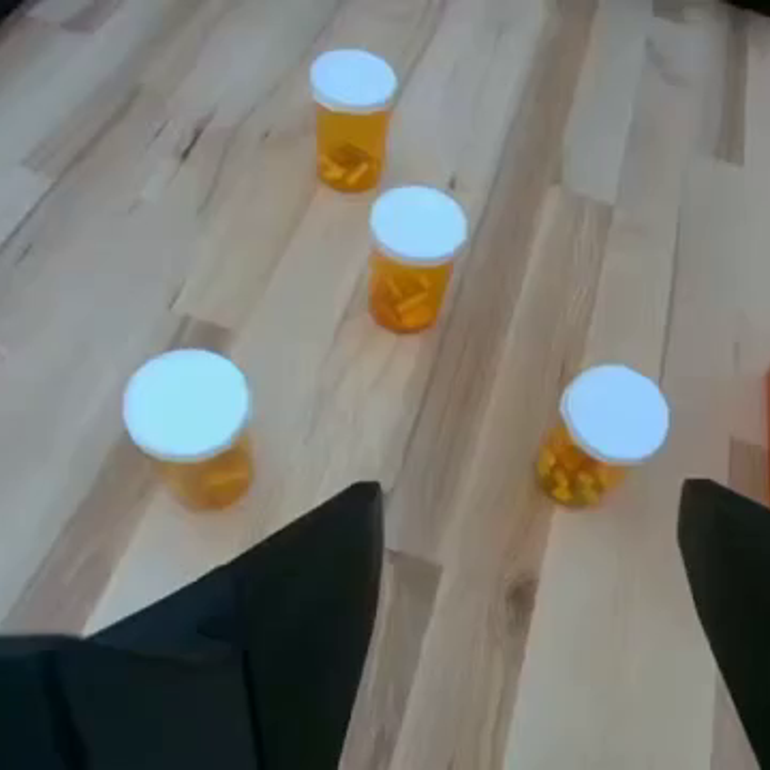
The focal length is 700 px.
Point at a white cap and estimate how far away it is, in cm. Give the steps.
Position in the image: (187, 396)
Opposite edges: (122, 405), (249, 405)
Apparent size = 249 - 122 = 127 px
Real size ≈ 4.4 cm
Distance = focal length · real size / apparent size = 700 · 4.4 / 127 = 24.3 cm
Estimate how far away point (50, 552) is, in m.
0.28
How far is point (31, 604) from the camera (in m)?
0.27
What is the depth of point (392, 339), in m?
0.37
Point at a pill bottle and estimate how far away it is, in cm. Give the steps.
Position in the image: (610, 428)
Opposite edges: (562, 394), (625, 467)
Apparent size = √((625 - 562)² + (467 - 394)²) = 96 px
Real size ≈ 3.9 cm
Distance = focal length · real size / apparent size = 700 · 3.9 / 96 = 28.4 cm
